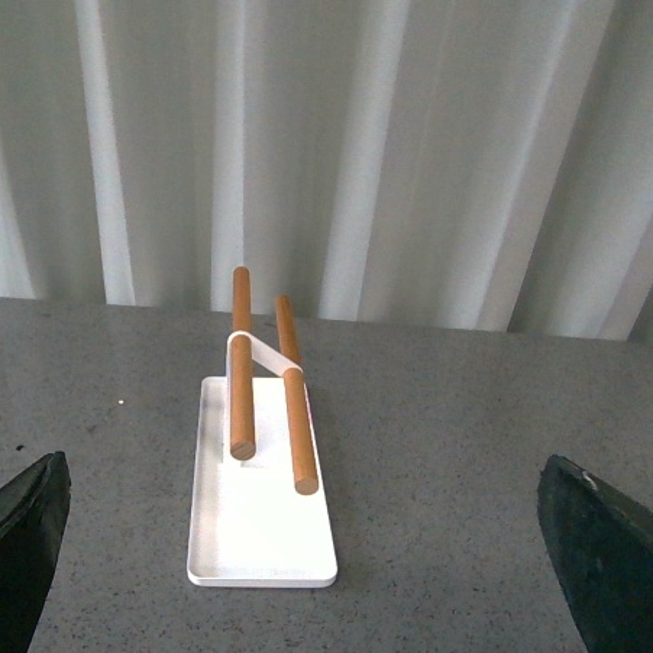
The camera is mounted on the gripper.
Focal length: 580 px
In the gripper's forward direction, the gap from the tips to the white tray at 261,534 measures 23.5 cm.
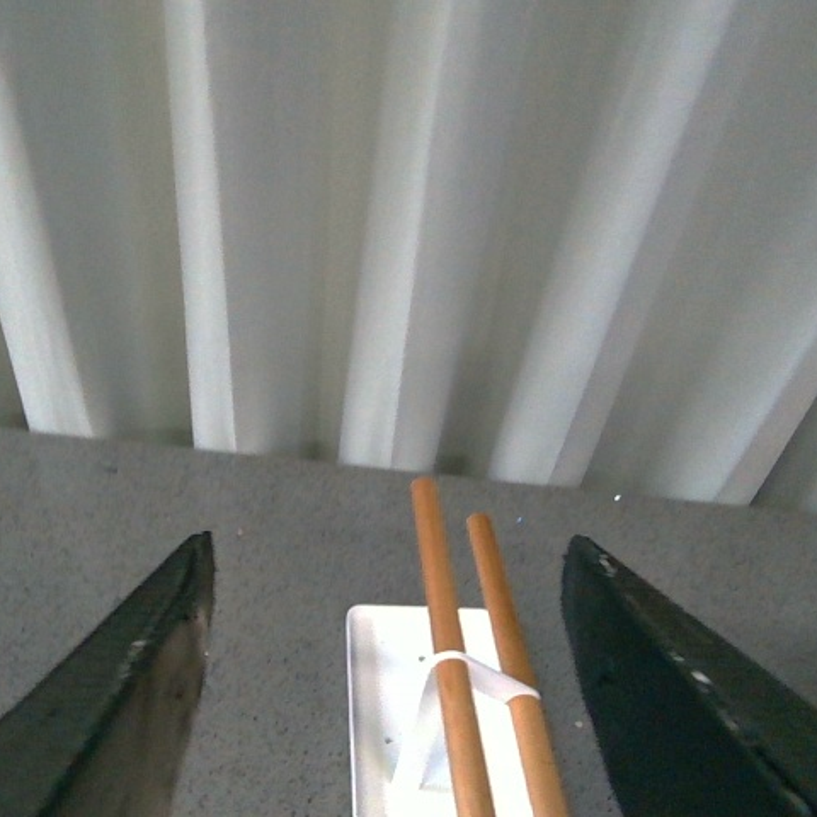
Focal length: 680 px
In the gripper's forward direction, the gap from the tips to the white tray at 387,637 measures 25.6 cm.
